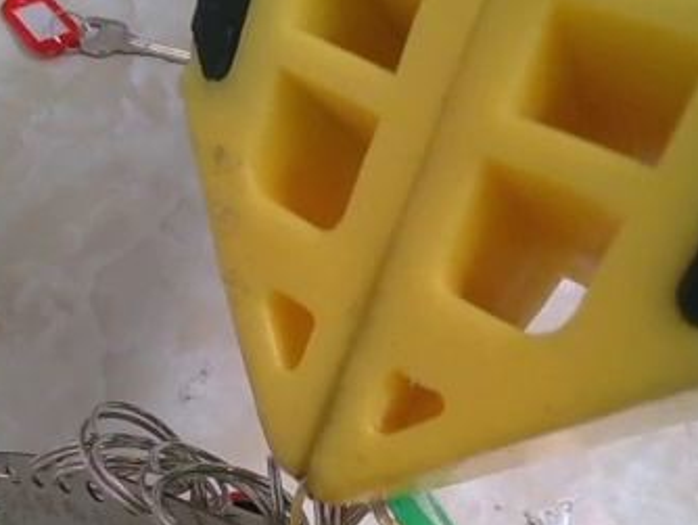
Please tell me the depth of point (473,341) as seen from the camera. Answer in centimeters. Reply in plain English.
Point (473,341) has a depth from the camera of 5.9 cm.
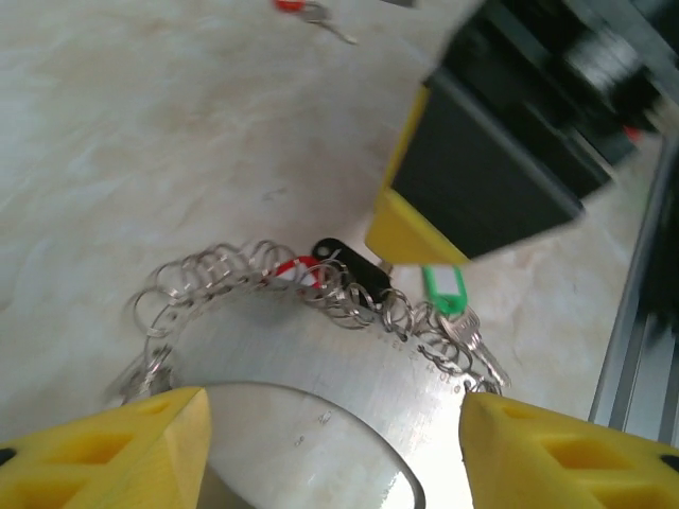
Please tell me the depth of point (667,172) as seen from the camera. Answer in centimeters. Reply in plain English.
Point (667,172) has a depth from the camera of 35.1 cm.
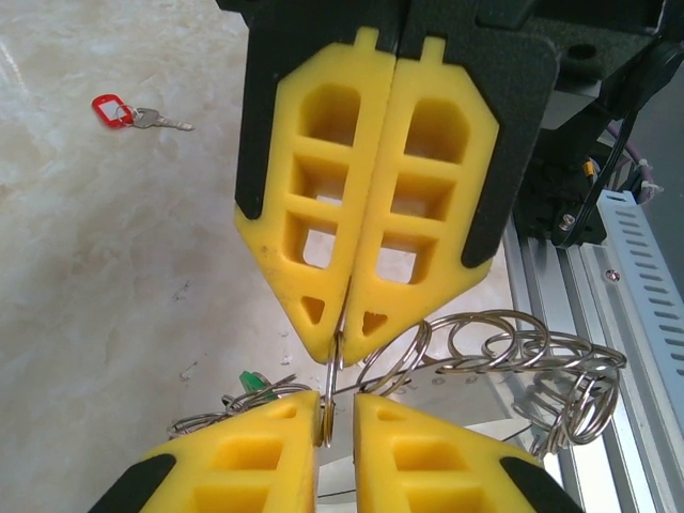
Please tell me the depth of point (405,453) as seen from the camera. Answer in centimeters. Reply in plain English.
Point (405,453) has a depth from the camera of 7.2 cm.
